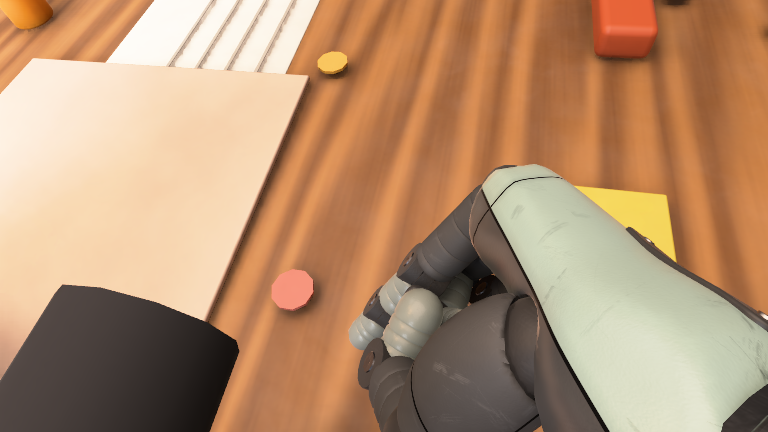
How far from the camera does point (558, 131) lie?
1.319ft

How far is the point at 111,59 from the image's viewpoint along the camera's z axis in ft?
1.711

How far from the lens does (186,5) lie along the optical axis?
56.8 centimetres

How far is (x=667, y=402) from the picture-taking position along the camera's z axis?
6.5 cm

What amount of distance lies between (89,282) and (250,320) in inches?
5.34

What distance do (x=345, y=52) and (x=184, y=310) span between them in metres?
0.309

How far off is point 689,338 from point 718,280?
310 millimetres

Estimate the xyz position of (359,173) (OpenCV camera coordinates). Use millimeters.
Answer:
(-21, -37, 398)

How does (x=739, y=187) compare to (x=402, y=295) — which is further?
(x=739, y=187)

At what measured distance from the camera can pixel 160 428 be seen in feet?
0.170

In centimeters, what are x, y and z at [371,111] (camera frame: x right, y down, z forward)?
(-1.2, -10.0, 43.8)

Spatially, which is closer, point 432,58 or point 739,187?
point 739,187

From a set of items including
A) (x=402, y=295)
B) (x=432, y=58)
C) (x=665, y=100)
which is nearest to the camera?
(x=402, y=295)

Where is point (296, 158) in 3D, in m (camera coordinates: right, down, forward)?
(-0.080, -0.052, 0.415)

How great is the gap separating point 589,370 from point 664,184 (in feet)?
1.139

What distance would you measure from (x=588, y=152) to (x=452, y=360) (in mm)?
339

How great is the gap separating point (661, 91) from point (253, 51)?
1.354ft

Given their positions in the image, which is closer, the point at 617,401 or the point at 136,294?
the point at 617,401

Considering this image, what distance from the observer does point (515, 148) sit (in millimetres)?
396

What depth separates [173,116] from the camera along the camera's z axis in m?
0.450

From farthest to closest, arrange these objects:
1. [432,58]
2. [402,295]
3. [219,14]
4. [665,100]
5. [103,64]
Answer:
[219,14] → [103,64] → [432,58] → [665,100] → [402,295]

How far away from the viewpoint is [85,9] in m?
0.590

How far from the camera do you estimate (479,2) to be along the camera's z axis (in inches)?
20.30
